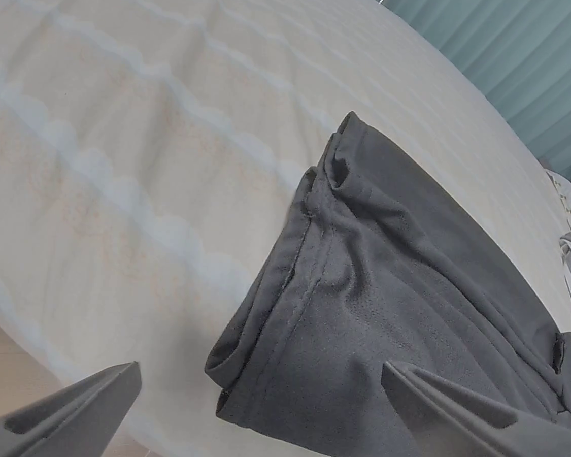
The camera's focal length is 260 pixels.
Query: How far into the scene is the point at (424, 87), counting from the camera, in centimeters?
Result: Approximately 40.9 cm.
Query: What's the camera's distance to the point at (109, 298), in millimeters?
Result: Approximately 88 mm.
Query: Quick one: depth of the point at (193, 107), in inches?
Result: Approximately 5.8 in.
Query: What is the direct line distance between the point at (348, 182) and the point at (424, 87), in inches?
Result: Approximately 15.5 in.
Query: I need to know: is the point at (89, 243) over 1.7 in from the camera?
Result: Yes.
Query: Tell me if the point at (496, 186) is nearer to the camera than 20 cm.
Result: No.
